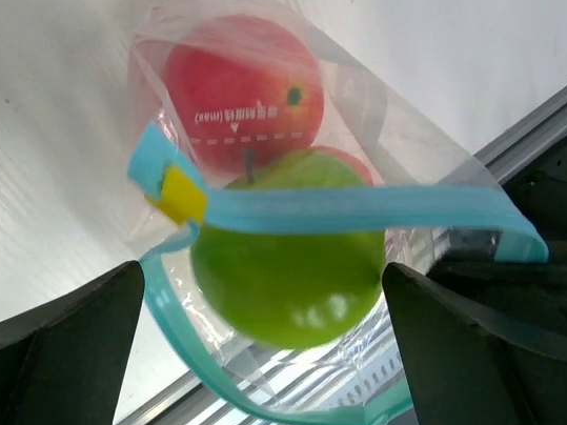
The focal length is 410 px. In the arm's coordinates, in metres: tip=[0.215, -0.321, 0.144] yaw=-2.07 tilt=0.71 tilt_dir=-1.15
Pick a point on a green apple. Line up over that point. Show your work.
Green apple: at (289, 290)
Where the gripper would land: (266, 273)
Gap right in the picture ≈ 0.003 m
Gap up in the picture ≈ -0.001 m
Picture right, in the arm's axes = (cos(yaw), sin(yaw)) = (cos(-2.07), sin(-2.07)) = (-0.479, -0.878)
Picture up, in the arm's axes = (-sin(yaw), cos(yaw)) = (0.878, -0.479)
Move = gap right · picture right + gap up · picture up = 0.003 · (-0.479, -0.878) + (-0.001) · (0.878, -0.479) = (-0.002, -0.002) m
New position = tip + move = (0.215, -0.321) + (-0.002, -0.002) = (0.213, -0.323) m
Distance to move = √((-0.002)² + (-0.002)²) = 0.003 m
Lined up to begin with (within 0.02 m)? 0.003 < 0.02, so yes
